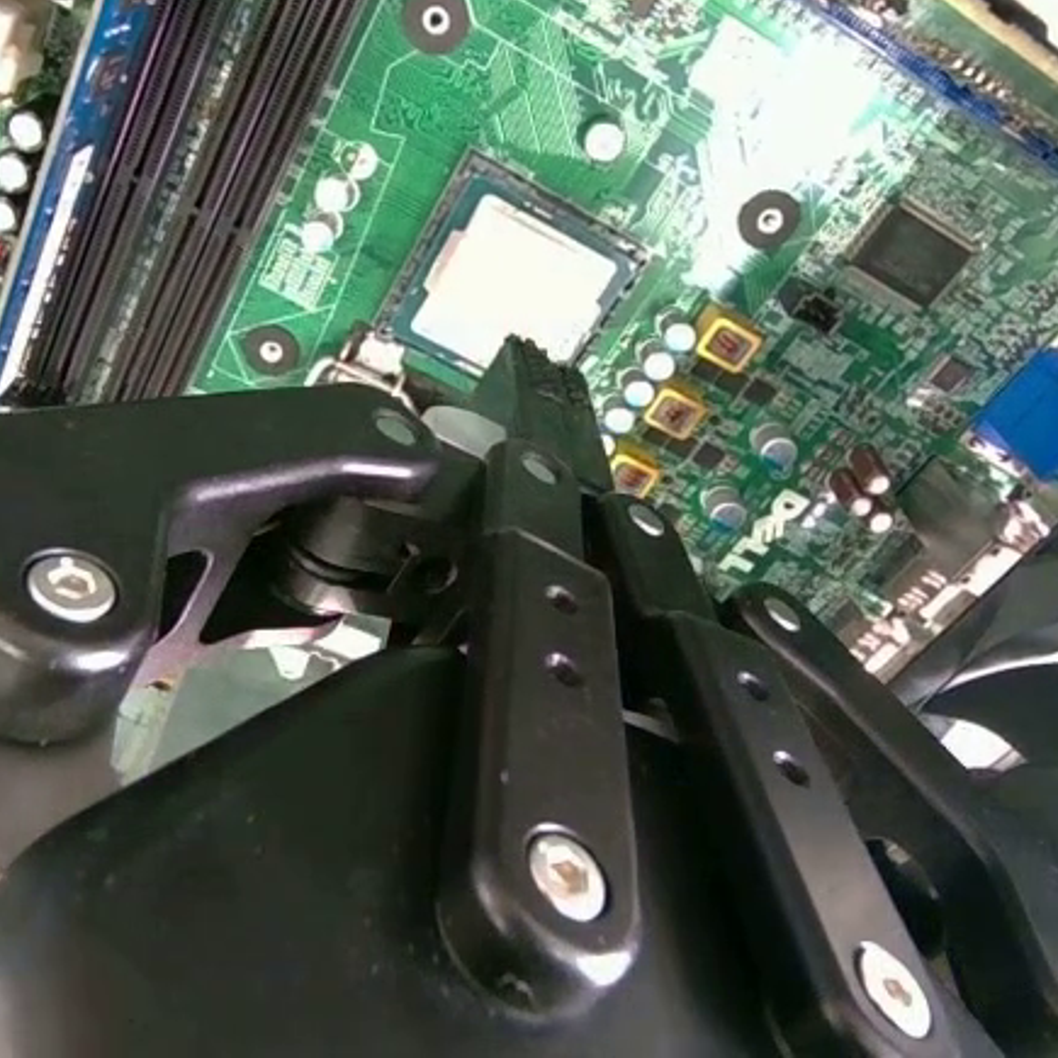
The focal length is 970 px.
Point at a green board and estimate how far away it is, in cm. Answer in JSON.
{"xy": [738, 96], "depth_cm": 18.0}
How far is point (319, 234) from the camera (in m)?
0.19
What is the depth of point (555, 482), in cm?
12.0
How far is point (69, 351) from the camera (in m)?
0.20
